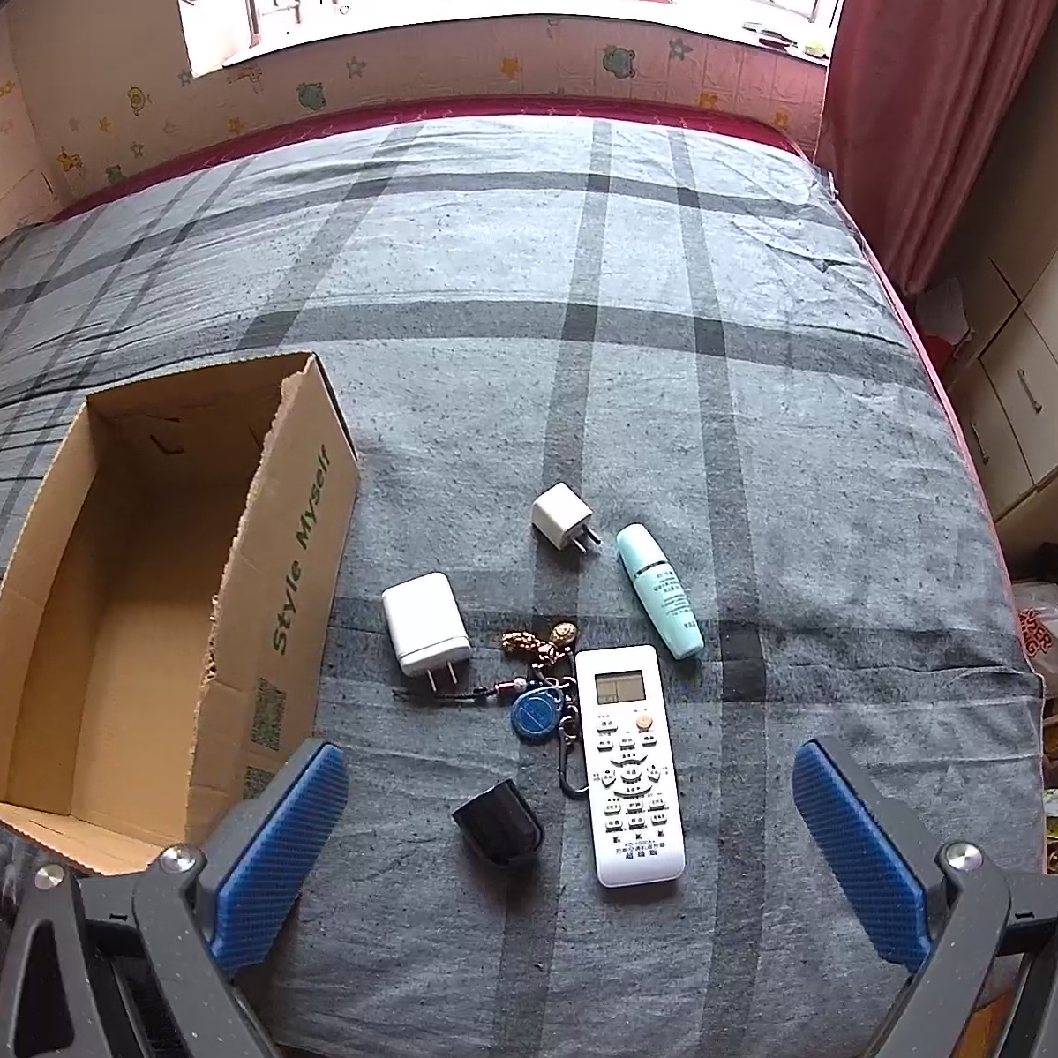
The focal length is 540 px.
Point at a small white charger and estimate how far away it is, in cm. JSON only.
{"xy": [419, 607], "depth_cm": 30.7}
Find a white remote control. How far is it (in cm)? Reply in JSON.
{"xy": [635, 814], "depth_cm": 26.7}
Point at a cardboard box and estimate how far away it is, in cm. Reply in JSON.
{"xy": [150, 679], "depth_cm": 29.4}
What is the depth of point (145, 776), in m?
0.266
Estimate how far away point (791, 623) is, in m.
0.331
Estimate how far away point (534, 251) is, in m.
0.486
